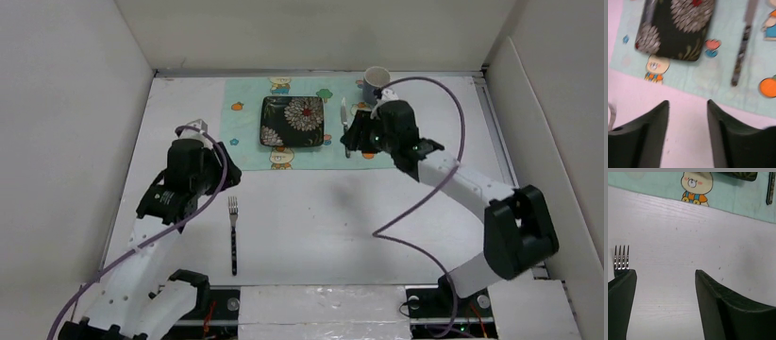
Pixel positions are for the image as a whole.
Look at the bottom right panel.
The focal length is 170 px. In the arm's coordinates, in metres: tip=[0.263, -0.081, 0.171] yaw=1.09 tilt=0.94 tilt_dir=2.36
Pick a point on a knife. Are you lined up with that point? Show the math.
Knife: pixel (770, 178)
Spot straight below the gripper: (633, 263)
Offset right in the image: about 0.321 m
Offset up in the image: about 0.191 m
Image right, in the arm's axes = (cos(yaw), sin(yaw)) = (cos(1.09), sin(1.09)) = (0.462, 0.887)
Image up, in the arm's axes = (-sin(yaw), cos(yaw)) = (-0.887, 0.462)
Move = offset right * image right + offset up * image up = 0.321 * (0.462, 0.887) + 0.191 * (-0.887, 0.462) = (-0.021, 0.373) m
New position = tip + move = (0.263, -0.081) + (-0.021, 0.373) = (0.242, 0.292) m
Distance to move = sqrt((-0.021)^2 + 0.373^2) = 0.374 m
Lined up (within 0.02 m)? 0.374 >= 0.02, so no
